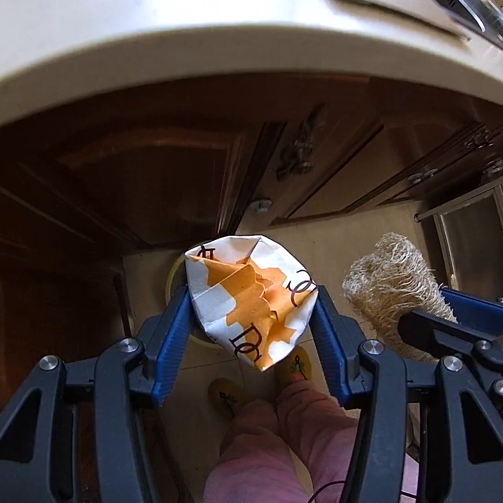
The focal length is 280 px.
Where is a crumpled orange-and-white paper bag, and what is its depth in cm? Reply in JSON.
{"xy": [252, 301], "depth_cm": 10.3}
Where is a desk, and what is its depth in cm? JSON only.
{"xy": [157, 4], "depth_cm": 11.9}
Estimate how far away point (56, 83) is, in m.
0.118
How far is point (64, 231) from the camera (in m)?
0.403
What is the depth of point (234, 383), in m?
0.741
